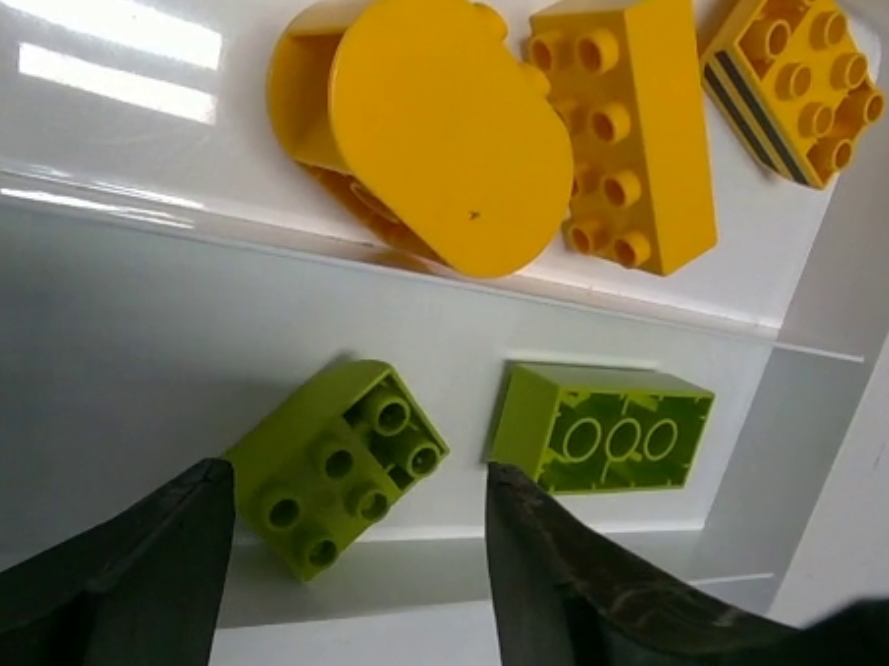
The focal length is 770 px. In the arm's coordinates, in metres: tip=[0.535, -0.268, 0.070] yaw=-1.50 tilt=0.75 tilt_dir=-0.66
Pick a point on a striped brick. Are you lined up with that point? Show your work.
Striped brick: at (791, 61)
Spot straight below the gripper: (294, 430)
Offset right in the image ≈ 0.140 m
Offset up in the image ≈ 0.079 m
Image right, in the arm's axes = (cos(yaw), sin(yaw)) = (cos(-1.50), sin(-1.50)) = (0.071, -0.997)
Image up, in the arm's axes = (-sin(yaw), cos(yaw)) = (0.997, 0.071)
Move = offset right * image right + offset up * image up = 0.140 * (0.071, -0.997) + 0.079 * (0.997, 0.071) = (0.089, -0.134) m
Target = tip + move = (0.535, -0.268) + (0.089, -0.134) = (0.624, -0.402) m
Distance to move = sqrt(0.089^2 + (-0.134)^2) = 0.161 m
Lined up (within 0.02 m)? 0.161 >= 0.02, so no
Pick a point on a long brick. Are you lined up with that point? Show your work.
Long brick: at (623, 124)
Spot straight below the gripper: (294, 430)
Offset right in the image ≈ 0.074 m
Offset up in the image ≈ 0.064 m
Image right, in the arm's axes = (cos(yaw), sin(yaw)) = (cos(-1.50), sin(-1.50)) = (0.071, -0.997)
Image up, in the arm's axes = (-sin(yaw), cos(yaw)) = (0.997, 0.071)
Move = offset right * image right + offset up * image up = 0.074 * (0.071, -0.997) + 0.064 * (0.997, 0.071) = (0.069, -0.069) m
Target = tip + move = (0.535, -0.268) + (0.069, -0.069) = (0.604, -0.337) m
Distance to move = sqrt(0.069^2 + (-0.069)^2) = 0.098 m
Lined up (within 0.02 m)? 0.098 >= 0.02, so no
